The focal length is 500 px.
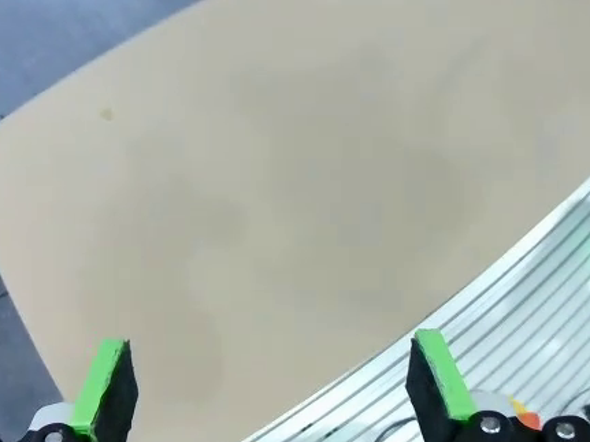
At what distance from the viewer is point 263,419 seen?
612mm

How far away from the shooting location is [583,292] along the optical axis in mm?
816

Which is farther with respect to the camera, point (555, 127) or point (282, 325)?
point (555, 127)

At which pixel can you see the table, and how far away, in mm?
(286, 148), 704 mm

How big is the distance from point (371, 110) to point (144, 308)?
0.433 meters

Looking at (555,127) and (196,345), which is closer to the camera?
(196,345)

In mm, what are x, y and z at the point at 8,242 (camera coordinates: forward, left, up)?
(649, 420, -34)

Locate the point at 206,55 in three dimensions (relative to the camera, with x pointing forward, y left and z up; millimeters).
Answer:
(736, 137, 258)

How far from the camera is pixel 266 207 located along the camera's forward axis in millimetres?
682

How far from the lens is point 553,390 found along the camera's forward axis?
77.1 centimetres

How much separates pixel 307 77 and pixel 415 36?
0.660 ft

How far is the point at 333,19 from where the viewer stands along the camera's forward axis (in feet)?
2.502

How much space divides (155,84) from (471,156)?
493 mm

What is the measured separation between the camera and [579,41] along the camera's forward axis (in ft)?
2.593

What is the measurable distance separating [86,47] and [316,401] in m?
1.587

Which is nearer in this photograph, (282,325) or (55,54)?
(282,325)

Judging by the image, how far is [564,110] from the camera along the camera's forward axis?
0.749 m

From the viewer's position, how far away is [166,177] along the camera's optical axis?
685 millimetres
